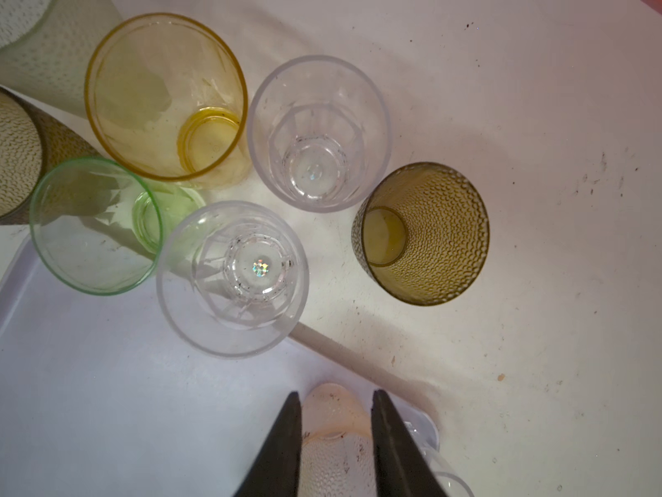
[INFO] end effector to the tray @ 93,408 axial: 3.6 inches.
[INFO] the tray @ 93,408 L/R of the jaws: Left.
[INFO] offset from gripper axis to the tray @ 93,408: 8.2 inches to the left / 5.2 inches down.
